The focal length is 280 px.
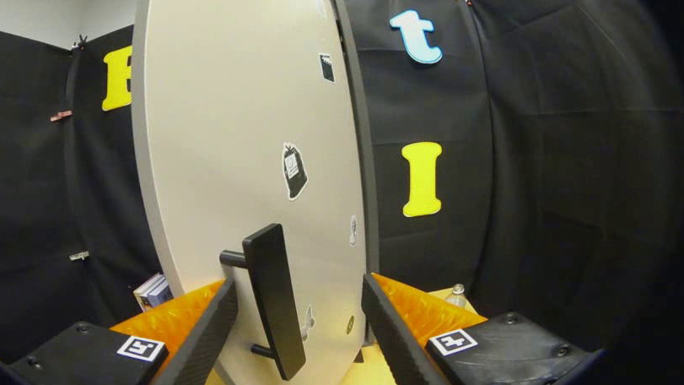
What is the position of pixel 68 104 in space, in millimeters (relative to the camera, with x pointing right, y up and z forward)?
(-1153, 402, 682)

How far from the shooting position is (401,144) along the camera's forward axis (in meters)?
0.992

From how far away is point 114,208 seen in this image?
0.802 metres

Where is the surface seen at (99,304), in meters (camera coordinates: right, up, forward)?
(-1.021, -0.627, 0.768)

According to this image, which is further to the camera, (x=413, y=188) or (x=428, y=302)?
(x=413, y=188)

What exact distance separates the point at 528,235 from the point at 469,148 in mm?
465

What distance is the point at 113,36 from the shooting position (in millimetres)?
661

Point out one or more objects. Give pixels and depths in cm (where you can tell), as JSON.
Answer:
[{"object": "dark bar handle", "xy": [274, 301]}, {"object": "bottle", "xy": [458, 295], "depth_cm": 61.9}]

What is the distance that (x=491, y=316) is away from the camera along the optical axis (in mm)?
1033

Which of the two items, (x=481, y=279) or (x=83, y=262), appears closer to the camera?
(x=83, y=262)

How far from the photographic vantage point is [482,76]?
95.0 cm

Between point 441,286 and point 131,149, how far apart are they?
4.653ft

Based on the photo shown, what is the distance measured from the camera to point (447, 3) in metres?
0.878

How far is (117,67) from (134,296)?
110.5 centimetres

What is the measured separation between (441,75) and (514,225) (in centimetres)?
72.9

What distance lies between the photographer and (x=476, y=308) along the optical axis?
1.125 m

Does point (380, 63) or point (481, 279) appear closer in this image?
point (380, 63)

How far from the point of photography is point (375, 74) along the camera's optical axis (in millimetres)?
929
